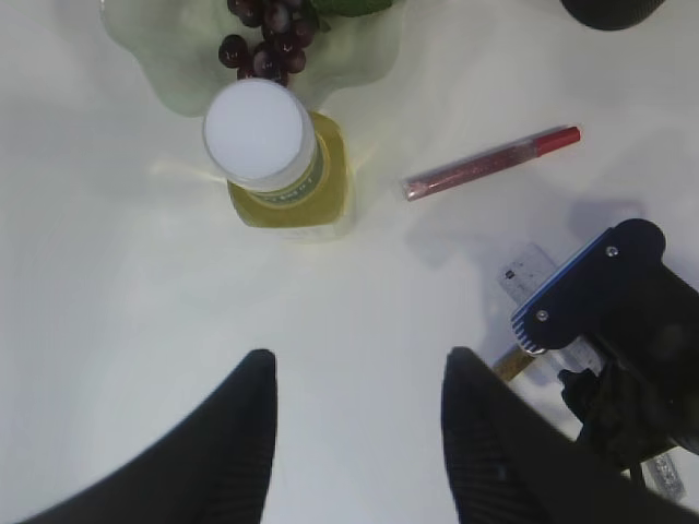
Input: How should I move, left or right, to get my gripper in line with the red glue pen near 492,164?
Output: Right
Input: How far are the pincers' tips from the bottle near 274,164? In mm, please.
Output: 103 mm
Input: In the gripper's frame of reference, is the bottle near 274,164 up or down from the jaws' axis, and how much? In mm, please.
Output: 29 mm up
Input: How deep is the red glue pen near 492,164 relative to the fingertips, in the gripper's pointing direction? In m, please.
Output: 0.284 m
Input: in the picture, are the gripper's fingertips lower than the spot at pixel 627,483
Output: No
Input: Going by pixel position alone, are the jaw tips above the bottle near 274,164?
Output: No
